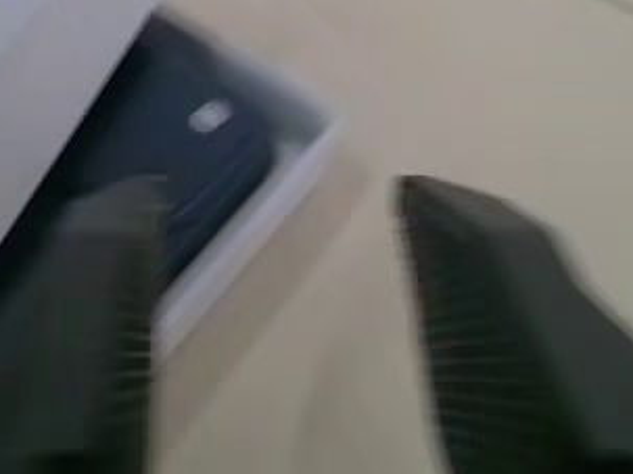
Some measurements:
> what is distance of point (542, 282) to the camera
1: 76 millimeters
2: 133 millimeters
1
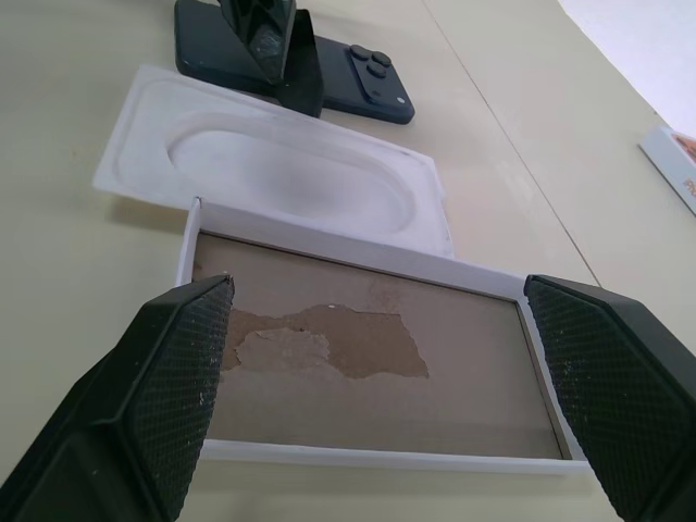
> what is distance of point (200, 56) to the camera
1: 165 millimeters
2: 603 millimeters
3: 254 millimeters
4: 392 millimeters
3
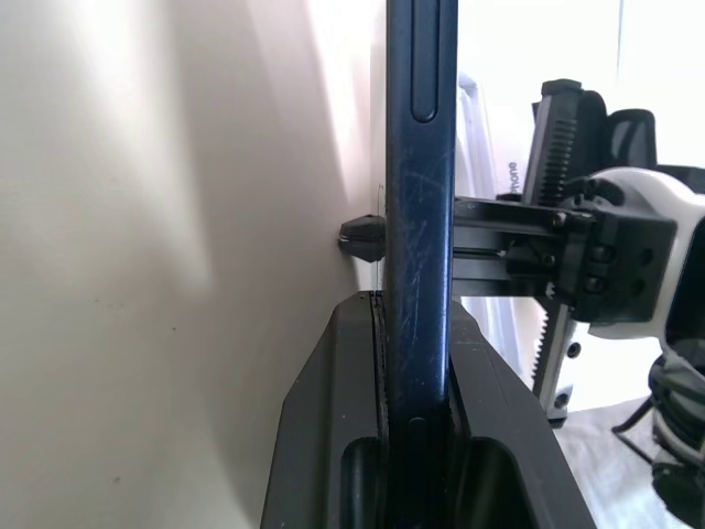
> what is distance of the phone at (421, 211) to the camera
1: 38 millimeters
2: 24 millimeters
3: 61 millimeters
3
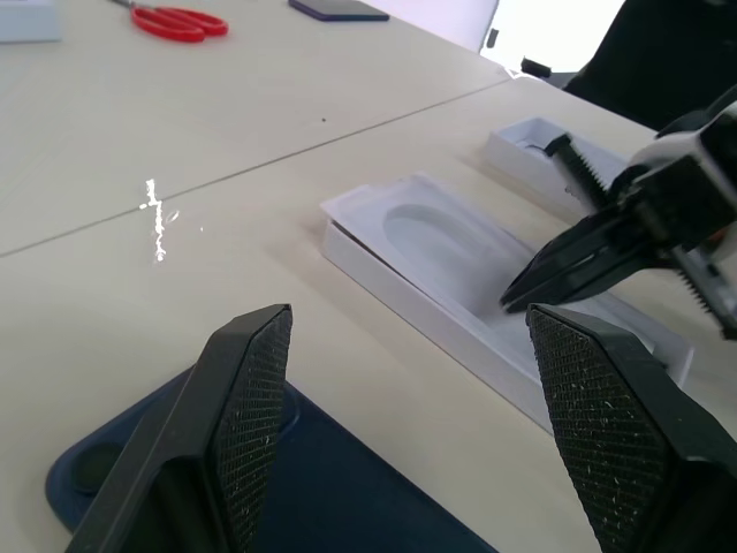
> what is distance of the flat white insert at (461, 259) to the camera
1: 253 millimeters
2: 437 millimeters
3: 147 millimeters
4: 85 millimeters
1
